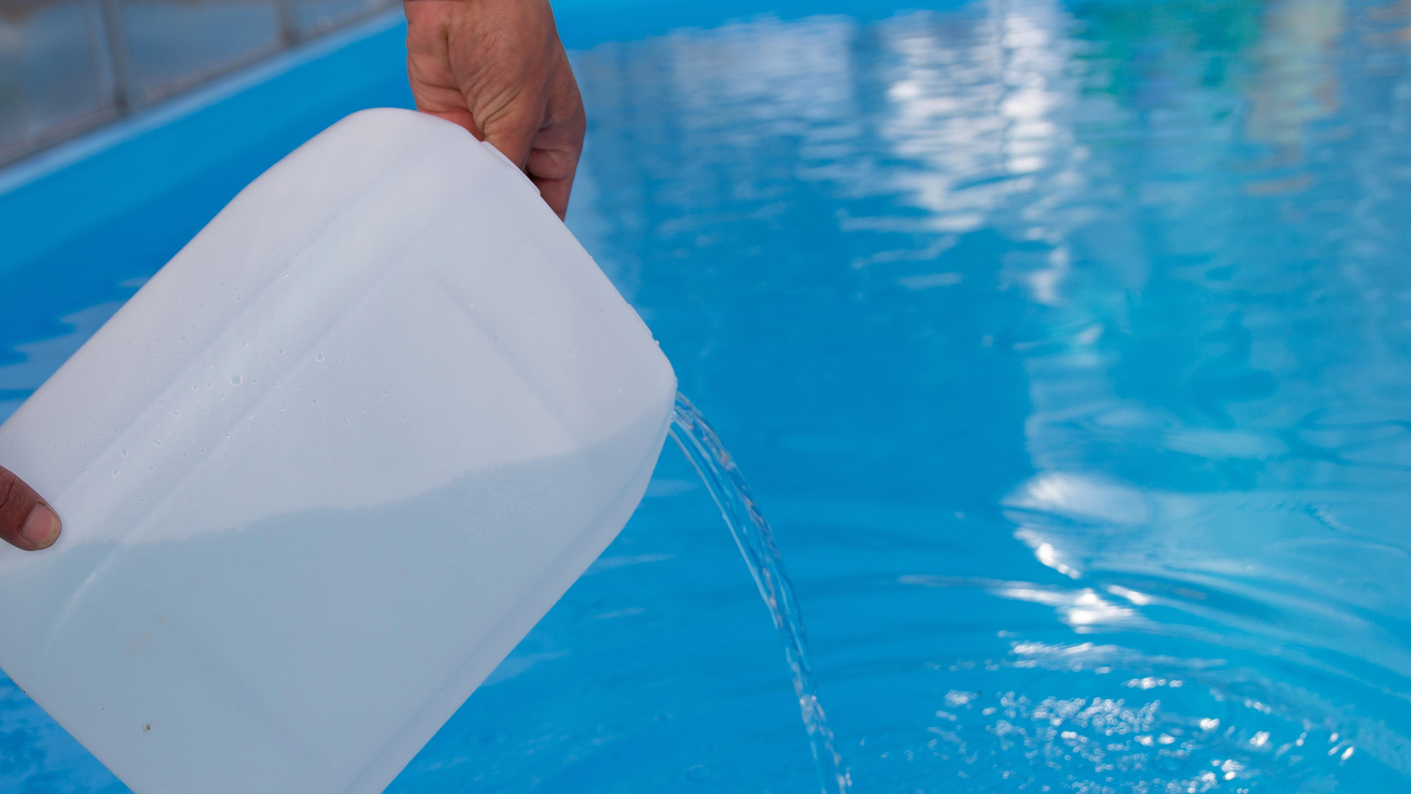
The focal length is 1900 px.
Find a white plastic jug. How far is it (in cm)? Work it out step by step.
Location: (319, 484)
Edges: (97, 757), (541, 205)
Apparent size = sqrt((541 - 97)^2 + (757 - 205)^2) = 708 px
Physical size ≈ 34.0 cm
Distance from the camera = focal length * physical size / apparent size = 1900 * 34.0 / 708 = 91.2 cm
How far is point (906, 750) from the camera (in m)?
1.301
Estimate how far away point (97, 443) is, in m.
0.895
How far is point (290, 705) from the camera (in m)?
0.919
